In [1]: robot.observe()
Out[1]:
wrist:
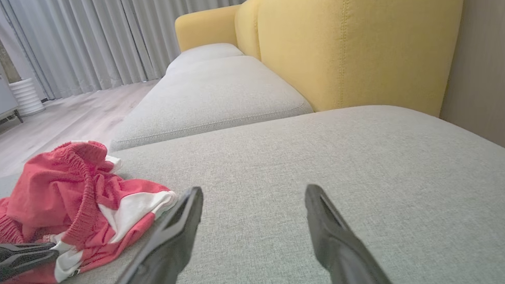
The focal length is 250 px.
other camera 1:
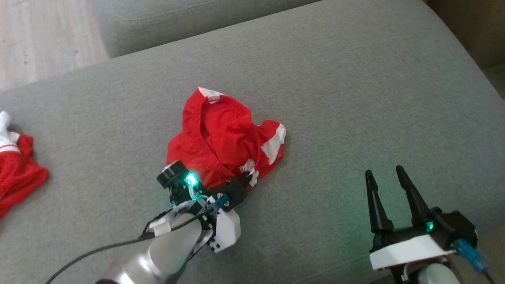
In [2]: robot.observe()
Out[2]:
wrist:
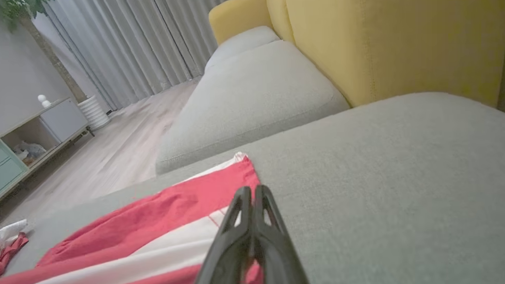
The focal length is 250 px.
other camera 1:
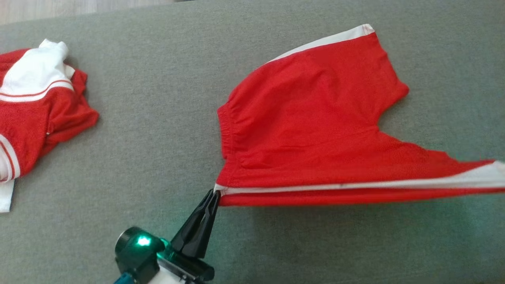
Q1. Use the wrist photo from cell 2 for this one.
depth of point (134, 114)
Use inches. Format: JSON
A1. {"result_in": 123.3}

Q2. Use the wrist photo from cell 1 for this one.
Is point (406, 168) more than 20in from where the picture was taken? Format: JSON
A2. {"result": false}

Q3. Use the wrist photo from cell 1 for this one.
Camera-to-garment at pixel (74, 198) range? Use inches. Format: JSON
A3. {"result_in": 8.5}

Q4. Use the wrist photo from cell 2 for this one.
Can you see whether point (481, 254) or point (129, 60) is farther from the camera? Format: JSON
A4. {"result": "point (129, 60)"}

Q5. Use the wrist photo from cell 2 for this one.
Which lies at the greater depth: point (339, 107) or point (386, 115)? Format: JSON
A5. {"result": "point (339, 107)"}

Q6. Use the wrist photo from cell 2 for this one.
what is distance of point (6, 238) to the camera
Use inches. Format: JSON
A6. {"result_in": 18.5}

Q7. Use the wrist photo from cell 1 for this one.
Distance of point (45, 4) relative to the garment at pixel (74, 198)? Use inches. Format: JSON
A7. {"result_in": 159.3}

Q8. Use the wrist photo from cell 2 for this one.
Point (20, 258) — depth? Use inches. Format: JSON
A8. {"result_in": 17.0}

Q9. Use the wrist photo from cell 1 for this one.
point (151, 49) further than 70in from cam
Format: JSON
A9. {"result": true}

